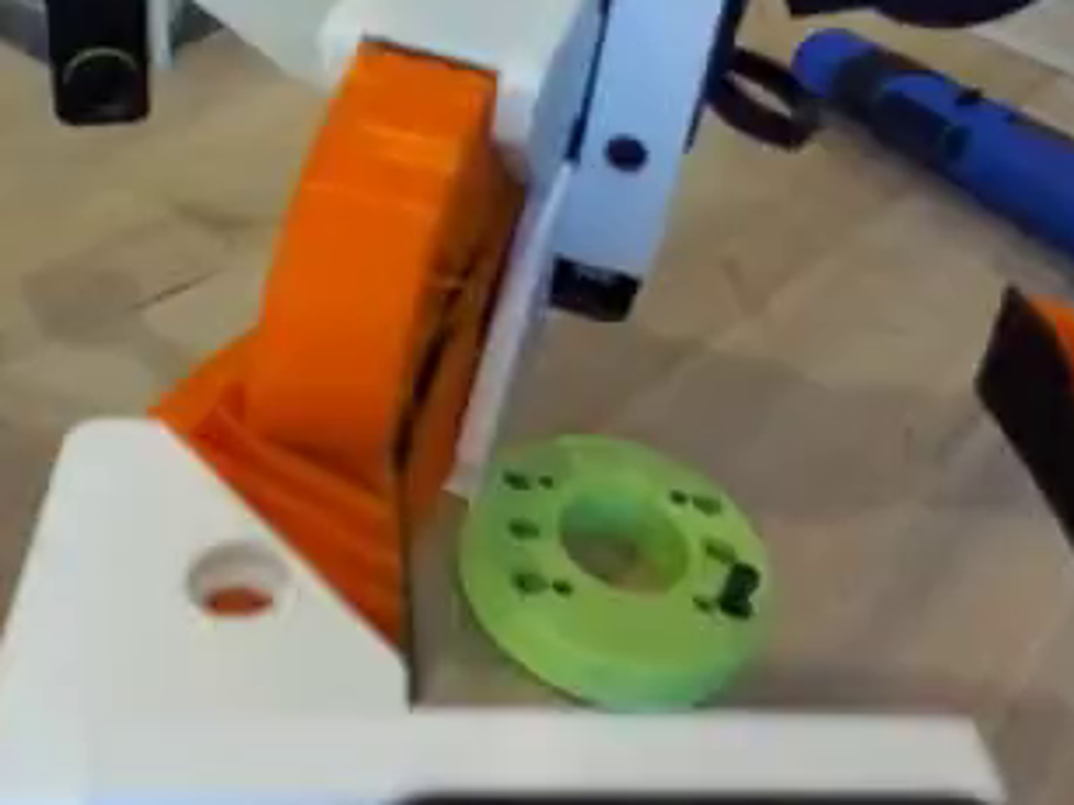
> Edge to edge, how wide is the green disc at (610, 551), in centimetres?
approx. 8.2 cm
